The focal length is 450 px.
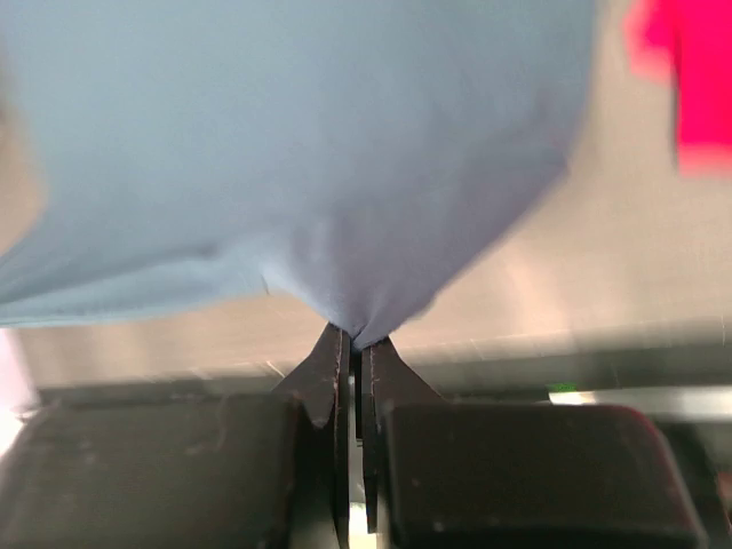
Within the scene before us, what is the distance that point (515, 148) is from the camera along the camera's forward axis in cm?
27.7

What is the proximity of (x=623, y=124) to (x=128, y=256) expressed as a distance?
431mm

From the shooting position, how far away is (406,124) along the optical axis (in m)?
0.299

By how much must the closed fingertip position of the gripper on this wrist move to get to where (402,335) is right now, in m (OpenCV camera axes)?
(0.030, 0.031, 0.210)

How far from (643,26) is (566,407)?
0.920 feet

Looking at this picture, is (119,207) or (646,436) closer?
(646,436)

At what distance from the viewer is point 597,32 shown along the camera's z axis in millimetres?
247

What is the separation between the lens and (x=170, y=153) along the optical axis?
404mm

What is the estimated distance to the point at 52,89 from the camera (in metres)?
0.460

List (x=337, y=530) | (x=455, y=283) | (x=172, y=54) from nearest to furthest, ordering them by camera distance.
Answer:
(x=337, y=530)
(x=455, y=283)
(x=172, y=54)

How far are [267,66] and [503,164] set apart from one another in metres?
0.192

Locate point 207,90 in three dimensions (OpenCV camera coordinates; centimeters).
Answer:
(-13.3, -15.2, 36.8)

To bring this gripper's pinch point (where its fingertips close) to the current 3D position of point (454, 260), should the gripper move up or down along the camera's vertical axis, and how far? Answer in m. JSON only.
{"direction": "up", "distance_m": 0.027}

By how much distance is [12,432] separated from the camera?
2.350 ft

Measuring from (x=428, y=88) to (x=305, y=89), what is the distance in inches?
3.67

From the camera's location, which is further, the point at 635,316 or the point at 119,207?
the point at 119,207

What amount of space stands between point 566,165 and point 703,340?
0.433ft

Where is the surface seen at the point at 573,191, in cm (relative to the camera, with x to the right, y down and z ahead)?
(12.7, -5.1, 27.4)

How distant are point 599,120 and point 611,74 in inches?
0.97

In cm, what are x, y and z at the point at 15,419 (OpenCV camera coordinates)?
(-57.0, 23.5, 71.6)

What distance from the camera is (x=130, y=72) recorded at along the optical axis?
1.322ft

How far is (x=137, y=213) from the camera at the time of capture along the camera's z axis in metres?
0.438

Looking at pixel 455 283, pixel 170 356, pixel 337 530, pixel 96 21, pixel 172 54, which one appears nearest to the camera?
pixel 337 530

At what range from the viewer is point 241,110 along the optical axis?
1.172 feet

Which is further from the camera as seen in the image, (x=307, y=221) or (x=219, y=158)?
(x=219, y=158)

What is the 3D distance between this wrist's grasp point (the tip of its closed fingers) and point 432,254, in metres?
0.166

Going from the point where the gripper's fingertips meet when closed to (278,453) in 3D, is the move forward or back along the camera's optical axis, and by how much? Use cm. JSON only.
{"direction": "back", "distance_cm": 11.4}
